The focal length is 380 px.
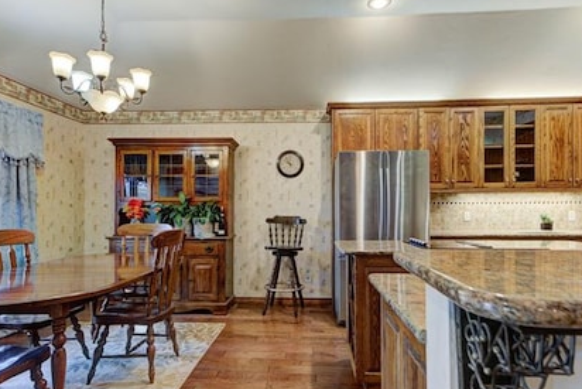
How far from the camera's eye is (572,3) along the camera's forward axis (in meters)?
2.93

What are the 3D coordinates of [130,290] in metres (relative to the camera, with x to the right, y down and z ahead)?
(-1.42, 0.85, 3.31)

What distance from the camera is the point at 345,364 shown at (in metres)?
2.81

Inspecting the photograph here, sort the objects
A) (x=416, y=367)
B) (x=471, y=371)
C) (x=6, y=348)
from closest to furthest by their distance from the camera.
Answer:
(x=471, y=371) → (x=416, y=367) → (x=6, y=348)

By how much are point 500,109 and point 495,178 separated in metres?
0.76

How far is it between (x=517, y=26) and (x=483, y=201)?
6.06 feet

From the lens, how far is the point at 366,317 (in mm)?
2302

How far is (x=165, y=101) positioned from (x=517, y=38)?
3.71m

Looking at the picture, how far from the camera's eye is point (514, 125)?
421cm

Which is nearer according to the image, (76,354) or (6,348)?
(6,348)

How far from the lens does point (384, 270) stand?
2365mm

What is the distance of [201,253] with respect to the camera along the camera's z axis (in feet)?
13.8

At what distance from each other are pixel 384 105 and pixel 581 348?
3846 mm

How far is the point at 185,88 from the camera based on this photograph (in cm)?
432

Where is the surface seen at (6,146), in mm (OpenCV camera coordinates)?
(-2659, -440, 3547)

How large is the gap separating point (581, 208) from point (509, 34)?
2183mm

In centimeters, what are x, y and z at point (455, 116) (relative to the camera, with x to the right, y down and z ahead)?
(180, -84, 423)

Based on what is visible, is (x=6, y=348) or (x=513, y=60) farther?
(x=513, y=60)

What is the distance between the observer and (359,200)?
3926mm

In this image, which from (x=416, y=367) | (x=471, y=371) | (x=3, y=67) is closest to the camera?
(x=471, y=371)

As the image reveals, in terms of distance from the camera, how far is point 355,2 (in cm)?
286

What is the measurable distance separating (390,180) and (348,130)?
787 mm
